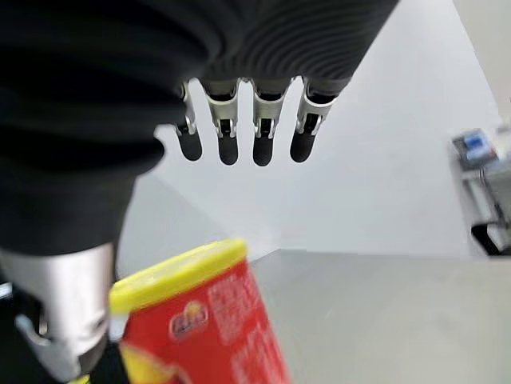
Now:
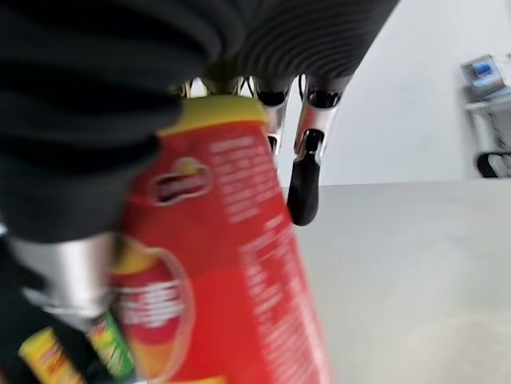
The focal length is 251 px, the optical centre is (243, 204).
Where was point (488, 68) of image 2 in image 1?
[479, 142]
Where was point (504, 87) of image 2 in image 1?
[497, 160]
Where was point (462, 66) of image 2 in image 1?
[453, 140]
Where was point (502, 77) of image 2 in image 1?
[494, 150]
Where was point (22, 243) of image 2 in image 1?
on the gripper
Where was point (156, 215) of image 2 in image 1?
moved
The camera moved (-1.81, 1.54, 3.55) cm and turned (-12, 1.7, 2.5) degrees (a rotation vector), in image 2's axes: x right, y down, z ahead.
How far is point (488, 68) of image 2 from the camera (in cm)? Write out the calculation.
Match in image 1: (479, 142)
Lens distortion: small
Corrected for the turn = (479, 142) rotated by (12, -1.7, -2.5) degrees = (480, 74)
Shift in x = 480 - 488 = -8 px, too small to triangulate
Estimated depth ≈ 105.0 cm
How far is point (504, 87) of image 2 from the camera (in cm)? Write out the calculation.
Match in image 1: (497, 160)
Lens distortion: small
Corrected for the turn = (497, 160) rotated by (12, -1.7, -2.5) degrees = (495, 94)
Shift in x = 495 - 504 = -9 px, too small to triangulate
Estimated depth ≈ 103.6 cm
